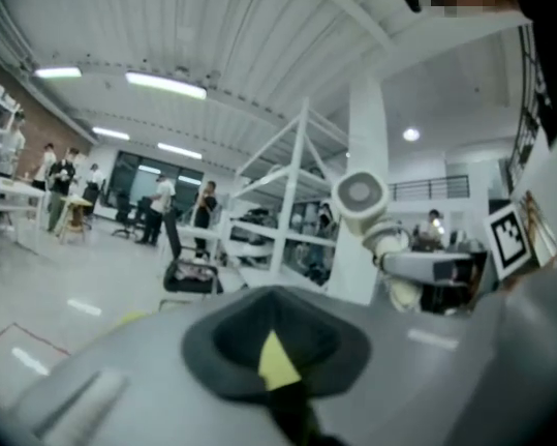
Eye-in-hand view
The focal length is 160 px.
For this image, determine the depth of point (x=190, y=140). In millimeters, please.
It's roughly 3458 mm from the lens.
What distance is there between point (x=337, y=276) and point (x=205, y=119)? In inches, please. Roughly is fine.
Around 138 in, point to point.
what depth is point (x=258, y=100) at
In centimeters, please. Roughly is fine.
Approximately 198 cm.
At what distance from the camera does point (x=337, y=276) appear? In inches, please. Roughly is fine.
I'd estimate 40 in.
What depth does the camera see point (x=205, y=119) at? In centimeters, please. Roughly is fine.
Close to 258 cm.
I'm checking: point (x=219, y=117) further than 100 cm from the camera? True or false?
true
